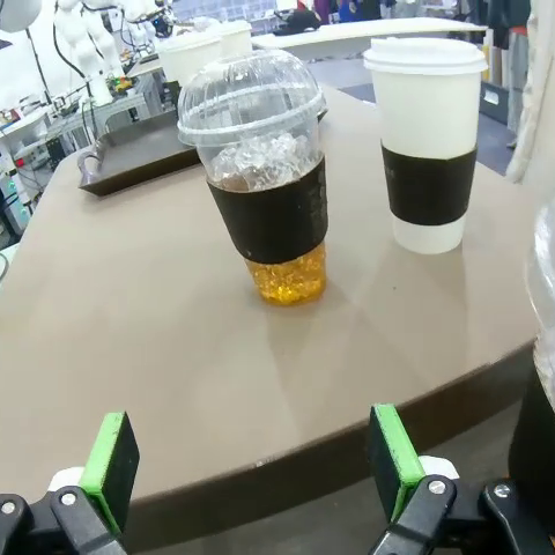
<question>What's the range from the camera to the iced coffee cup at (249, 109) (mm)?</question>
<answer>211 mm</answer>
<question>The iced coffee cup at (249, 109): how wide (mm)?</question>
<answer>74 mm</answer>
